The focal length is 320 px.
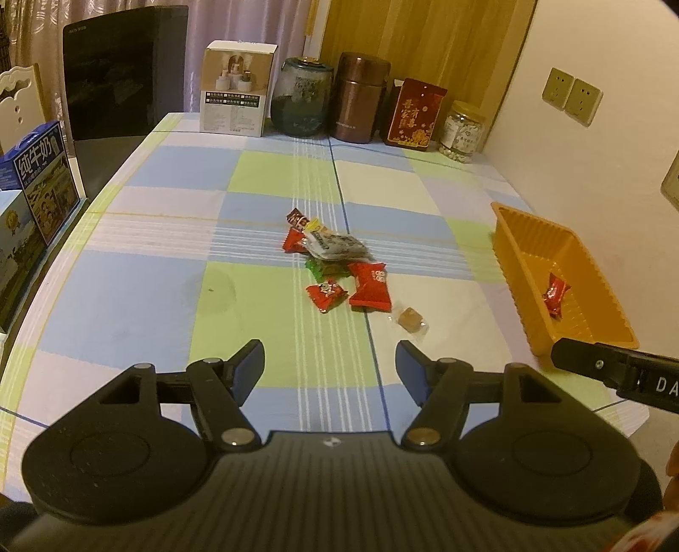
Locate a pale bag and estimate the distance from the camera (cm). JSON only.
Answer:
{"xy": [337, 246], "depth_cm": 35.6}

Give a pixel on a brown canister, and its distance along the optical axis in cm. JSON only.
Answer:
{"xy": [360, 100], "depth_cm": 60.6}

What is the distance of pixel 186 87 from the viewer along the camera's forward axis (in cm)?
87.8

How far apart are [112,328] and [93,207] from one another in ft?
0.769

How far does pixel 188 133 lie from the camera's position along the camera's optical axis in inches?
22.63

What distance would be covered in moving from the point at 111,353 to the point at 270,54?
1.789 ft

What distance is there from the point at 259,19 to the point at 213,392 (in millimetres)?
1584

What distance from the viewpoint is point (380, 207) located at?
0.504 metres

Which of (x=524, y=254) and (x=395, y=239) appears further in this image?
(x=524, y=254)

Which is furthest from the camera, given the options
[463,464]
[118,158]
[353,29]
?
[118,158]

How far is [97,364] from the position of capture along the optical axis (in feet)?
0.755

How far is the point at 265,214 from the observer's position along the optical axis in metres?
0.434

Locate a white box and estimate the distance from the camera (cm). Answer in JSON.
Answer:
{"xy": [235, 89], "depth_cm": 52.7}

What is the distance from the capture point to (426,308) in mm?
366

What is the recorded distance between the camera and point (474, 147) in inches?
27.69

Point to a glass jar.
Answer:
[302, 100]

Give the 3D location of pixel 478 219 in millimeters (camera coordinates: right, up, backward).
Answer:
(275, 91, -542)

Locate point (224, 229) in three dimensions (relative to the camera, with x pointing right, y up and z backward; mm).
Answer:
(-138, 51, -395)

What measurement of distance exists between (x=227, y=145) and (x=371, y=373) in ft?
1.631

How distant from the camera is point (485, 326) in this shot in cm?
35.9

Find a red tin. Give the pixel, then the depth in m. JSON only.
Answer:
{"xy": [413, 114], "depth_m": 0.641}

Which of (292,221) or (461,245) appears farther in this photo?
(461,245)
